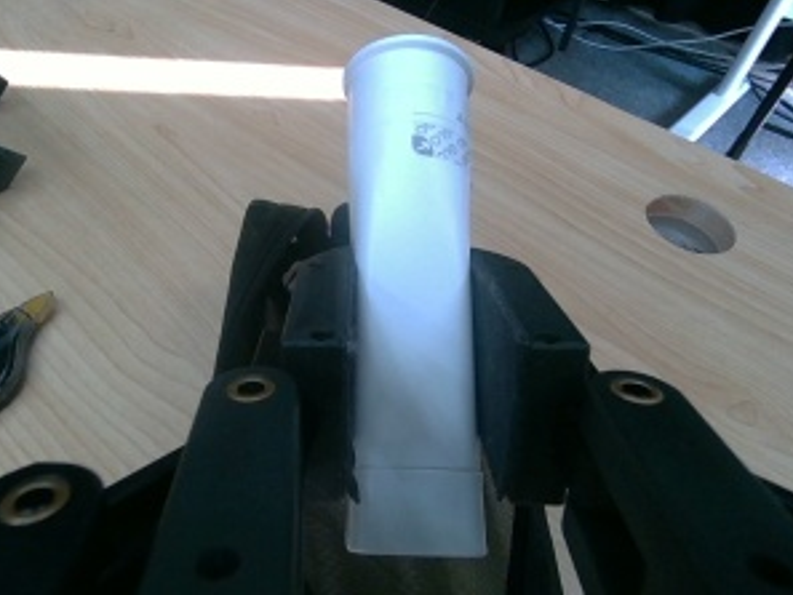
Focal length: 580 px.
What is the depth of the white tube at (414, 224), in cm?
10.9
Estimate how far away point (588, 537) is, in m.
0.069
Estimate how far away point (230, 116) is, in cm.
37.6
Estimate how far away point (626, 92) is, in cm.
162.9
